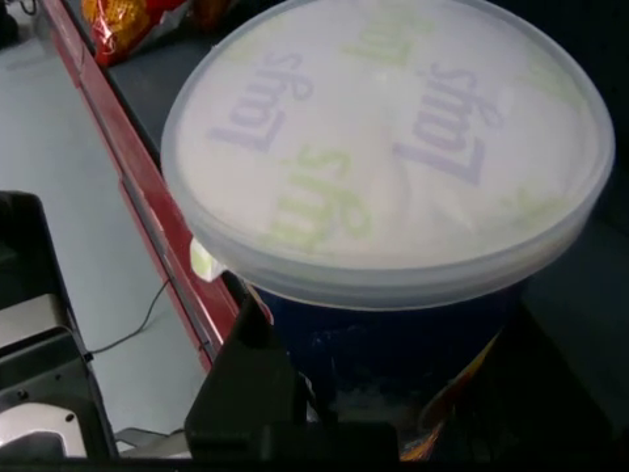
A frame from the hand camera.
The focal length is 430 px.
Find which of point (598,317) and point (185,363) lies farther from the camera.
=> point (185,363)
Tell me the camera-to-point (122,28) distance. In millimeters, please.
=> 562
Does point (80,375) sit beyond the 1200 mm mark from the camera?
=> No.
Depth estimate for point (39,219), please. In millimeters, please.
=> 603
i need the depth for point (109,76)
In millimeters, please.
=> 561
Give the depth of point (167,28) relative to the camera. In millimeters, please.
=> 599
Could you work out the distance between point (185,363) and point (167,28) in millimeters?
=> 892
